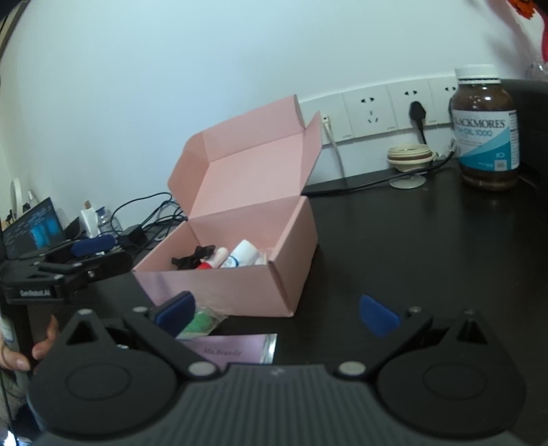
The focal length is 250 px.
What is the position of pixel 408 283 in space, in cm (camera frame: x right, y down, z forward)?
(10.8, 4.1, 18.4)

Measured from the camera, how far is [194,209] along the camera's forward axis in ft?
1.115

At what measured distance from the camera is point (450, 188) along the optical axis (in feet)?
0.942

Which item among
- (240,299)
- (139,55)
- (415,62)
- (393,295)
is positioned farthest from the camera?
(139,55)

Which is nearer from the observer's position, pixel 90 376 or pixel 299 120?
pixel 90 376

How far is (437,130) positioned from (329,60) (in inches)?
9.25

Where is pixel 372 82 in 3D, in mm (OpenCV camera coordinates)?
(172, -270, 371)

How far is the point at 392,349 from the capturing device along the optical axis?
0.207 feet

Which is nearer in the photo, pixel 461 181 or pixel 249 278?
pixel 249 278

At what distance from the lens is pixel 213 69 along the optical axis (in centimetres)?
42.6

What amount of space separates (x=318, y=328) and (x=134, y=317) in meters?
0.138

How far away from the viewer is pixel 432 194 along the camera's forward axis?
0.291 metres

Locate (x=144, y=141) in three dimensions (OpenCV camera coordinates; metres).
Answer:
(-0.328, -0.231, 0.543)

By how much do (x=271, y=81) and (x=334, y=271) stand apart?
0.377 m

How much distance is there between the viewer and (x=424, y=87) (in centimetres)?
34.0

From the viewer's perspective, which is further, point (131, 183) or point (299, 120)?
point (131, 183)

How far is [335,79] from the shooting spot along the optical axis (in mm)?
387

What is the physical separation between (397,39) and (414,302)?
0.441 meters

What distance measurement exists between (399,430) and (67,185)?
107.3cm

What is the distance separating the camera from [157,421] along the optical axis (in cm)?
3.6

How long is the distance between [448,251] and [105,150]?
2.636 ft

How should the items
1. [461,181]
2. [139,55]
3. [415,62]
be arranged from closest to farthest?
[461,181] < [415,62] < [139,55]

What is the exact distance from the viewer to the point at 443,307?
0.149m
